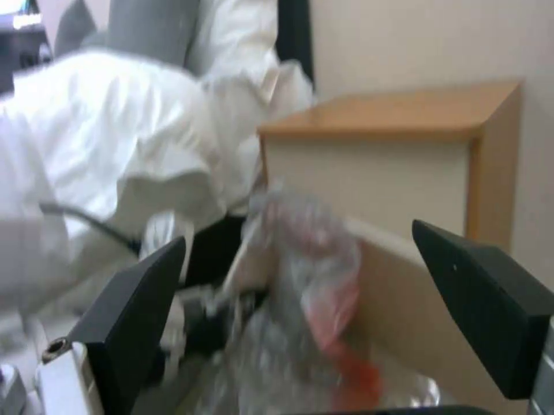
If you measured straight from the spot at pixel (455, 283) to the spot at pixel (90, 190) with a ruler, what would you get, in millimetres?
Roughly 394 mm.
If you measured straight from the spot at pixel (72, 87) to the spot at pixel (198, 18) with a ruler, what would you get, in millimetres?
Roughly 440 mm.
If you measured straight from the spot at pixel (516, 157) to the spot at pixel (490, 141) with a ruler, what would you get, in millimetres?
Roughly 280 mm.
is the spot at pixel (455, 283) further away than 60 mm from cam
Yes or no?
yes
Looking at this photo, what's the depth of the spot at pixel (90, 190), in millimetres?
I'd estimate 352 mm.
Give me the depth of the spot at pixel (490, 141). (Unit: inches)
Its depth is about 14 in.
